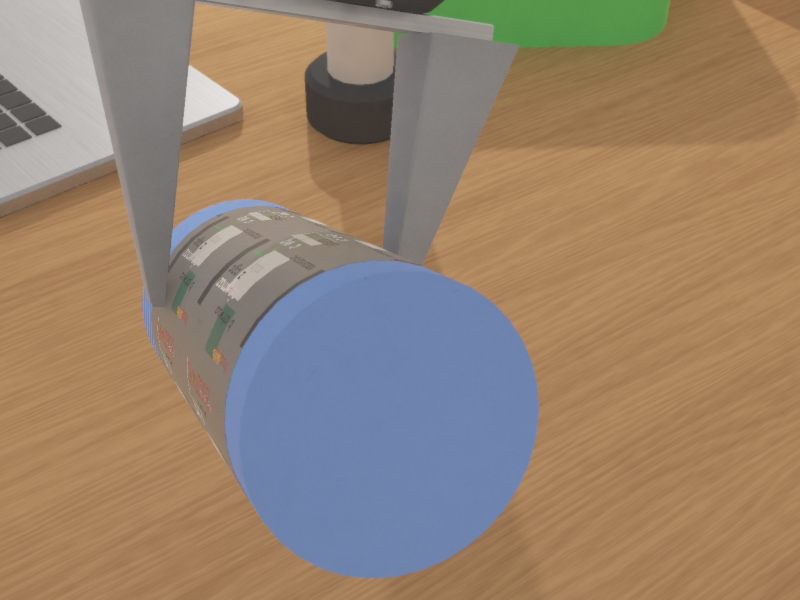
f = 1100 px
Q: Which lies at a shorter distance from the camera: the spot at pixel [777, 197] or the bottle at [345, 387]?
A: the bottle at [345, 387]
Q: Which is the far one, the spot at pixel [23, 66] or the spot at pixel [438, 29]?
A: the spot at pixel [23, 66]
Q: At what distance from the camera does the spot at pixel [419, 78] appear? Round it.
A: 33 centimetres
Q: closest to cam between the spot at pixel [646, 6] and the spot at pixel [128, 288]?
A: the spot at pixel [128, 288]
Q: How far away does the spot at pixel [798, 93] sit from the point where this was shot? Round it.
A: 72 centimetres
